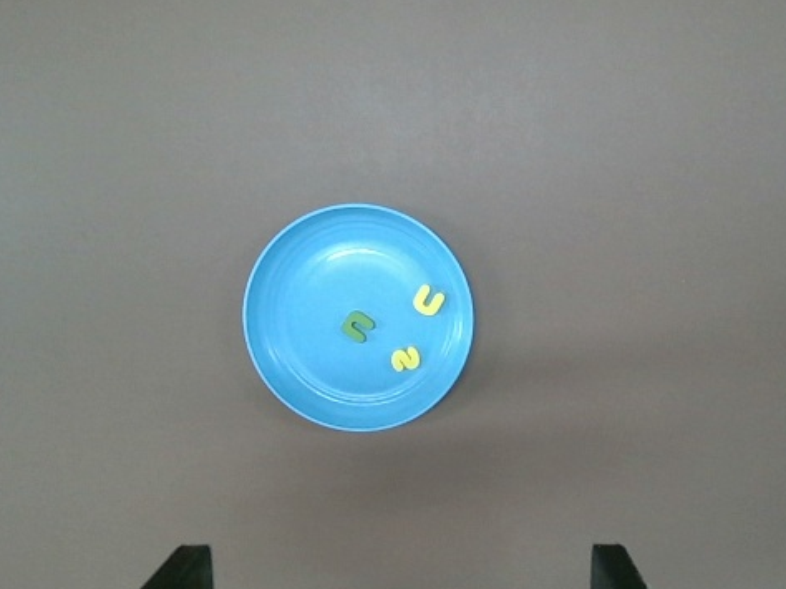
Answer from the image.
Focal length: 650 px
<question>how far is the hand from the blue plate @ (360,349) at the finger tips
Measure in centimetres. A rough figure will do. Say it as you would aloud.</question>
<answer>forty-two centimetres</answer>
